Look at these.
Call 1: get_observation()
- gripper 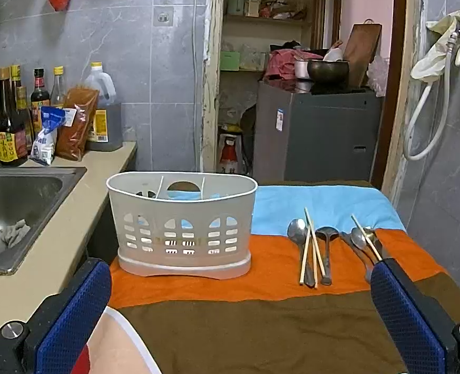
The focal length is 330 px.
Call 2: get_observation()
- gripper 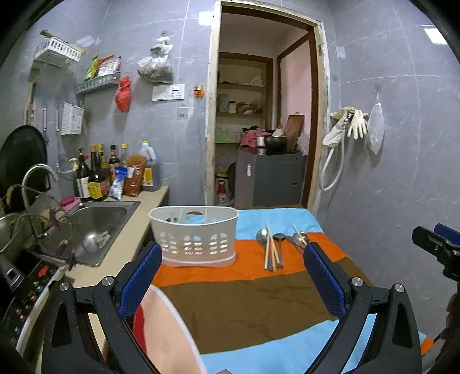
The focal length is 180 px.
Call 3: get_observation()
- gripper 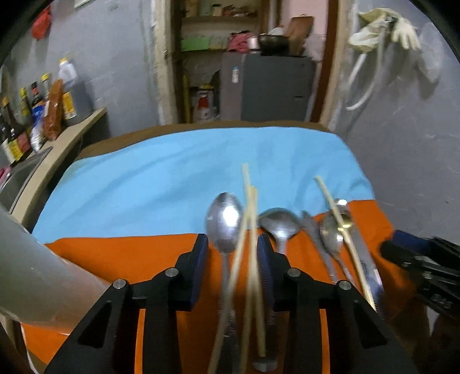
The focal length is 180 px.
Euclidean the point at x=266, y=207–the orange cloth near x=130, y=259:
14 centimetres
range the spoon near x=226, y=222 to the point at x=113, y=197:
13 centimetres
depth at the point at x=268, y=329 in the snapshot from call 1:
34 centimetres
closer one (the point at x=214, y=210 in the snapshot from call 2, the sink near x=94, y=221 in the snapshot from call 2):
the point at x=214, y=210 in the snapshot from call 2
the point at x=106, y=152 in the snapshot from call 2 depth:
80 centimetres
